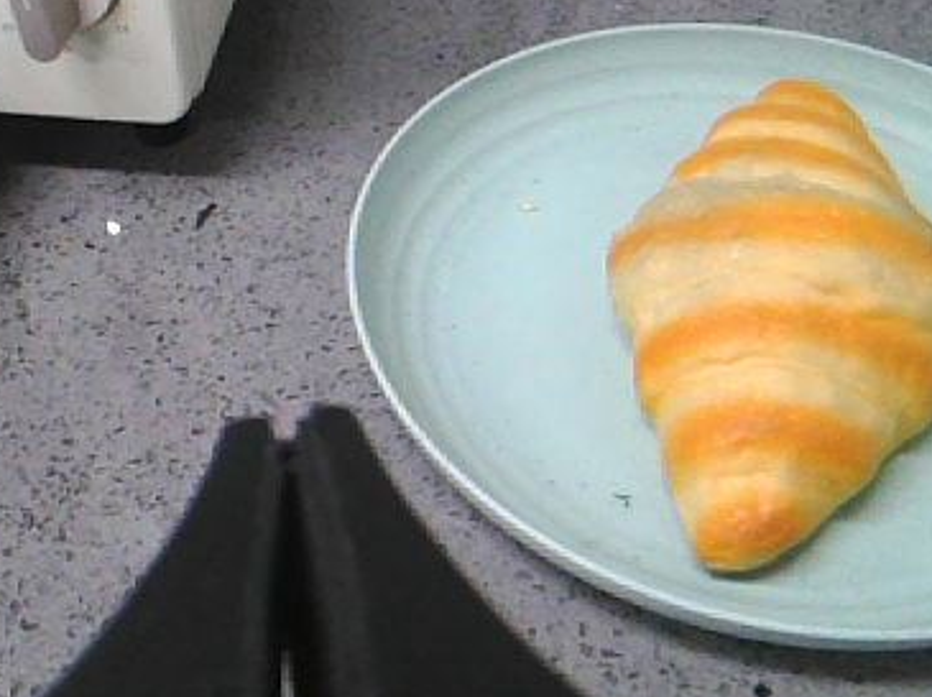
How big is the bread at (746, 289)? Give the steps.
Physical size ≈ 8.3 cm
Opposite edges: (669, 177), (875, 476)
Size in the image = √((875 - 669)² + (476 - 177)²) = 363 px
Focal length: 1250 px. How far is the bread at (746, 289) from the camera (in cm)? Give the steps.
Depth = focal length × physical size / size in the image = 1250 × 8.3 / 363 = 28.6 cm
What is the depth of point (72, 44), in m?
0.346
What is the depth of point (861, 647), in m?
0.241
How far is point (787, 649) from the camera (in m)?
0.260
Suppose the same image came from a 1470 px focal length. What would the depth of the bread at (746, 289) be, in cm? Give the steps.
Depth = focal length × physical size / size in the image = 1470 × 8.3 / 363 = 33.6 cm
